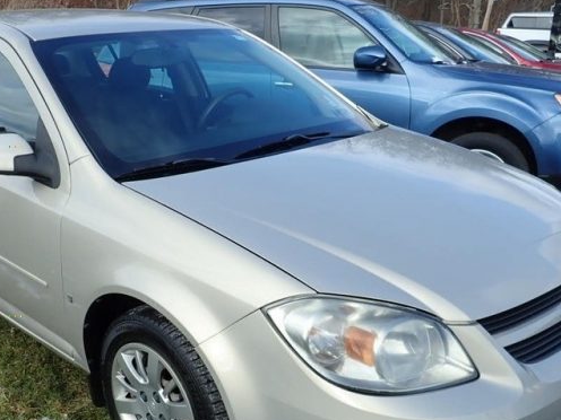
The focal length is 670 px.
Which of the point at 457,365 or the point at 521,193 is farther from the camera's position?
the point at 521,193

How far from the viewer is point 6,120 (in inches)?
113

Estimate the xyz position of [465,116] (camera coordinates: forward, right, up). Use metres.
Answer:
(5.55, 1.47, 0.74)

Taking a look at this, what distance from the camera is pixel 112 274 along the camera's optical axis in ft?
7.47

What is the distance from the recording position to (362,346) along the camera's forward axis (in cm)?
188

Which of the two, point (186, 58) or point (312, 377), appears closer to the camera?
point (312, 377)

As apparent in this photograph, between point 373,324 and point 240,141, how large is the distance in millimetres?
1177

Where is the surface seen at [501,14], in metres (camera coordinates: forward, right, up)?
(30.31, 9.48, 8.41)

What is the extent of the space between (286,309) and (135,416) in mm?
916

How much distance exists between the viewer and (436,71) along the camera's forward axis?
566cm

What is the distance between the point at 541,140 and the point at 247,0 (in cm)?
285

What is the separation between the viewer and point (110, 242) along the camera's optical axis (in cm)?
229

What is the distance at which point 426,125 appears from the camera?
562 centimetres

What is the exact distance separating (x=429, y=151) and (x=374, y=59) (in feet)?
8.61

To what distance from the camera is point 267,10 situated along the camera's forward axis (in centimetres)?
620

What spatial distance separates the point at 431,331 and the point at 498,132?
4.06 m

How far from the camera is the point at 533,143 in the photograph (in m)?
5.43

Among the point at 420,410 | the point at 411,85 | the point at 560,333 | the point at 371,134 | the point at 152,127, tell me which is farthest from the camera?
the point at 411,85

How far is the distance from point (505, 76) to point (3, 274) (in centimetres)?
438

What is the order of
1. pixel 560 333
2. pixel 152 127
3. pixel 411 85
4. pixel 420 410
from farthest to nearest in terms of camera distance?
pixel 411 85 → pixel 152 127 → pixel 560 333 → pixel 420 410

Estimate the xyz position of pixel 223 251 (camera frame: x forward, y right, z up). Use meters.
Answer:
(2.05, -0.18, -0.13)

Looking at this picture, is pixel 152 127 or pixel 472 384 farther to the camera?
pixel 152 127

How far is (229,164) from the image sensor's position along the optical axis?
103 inches
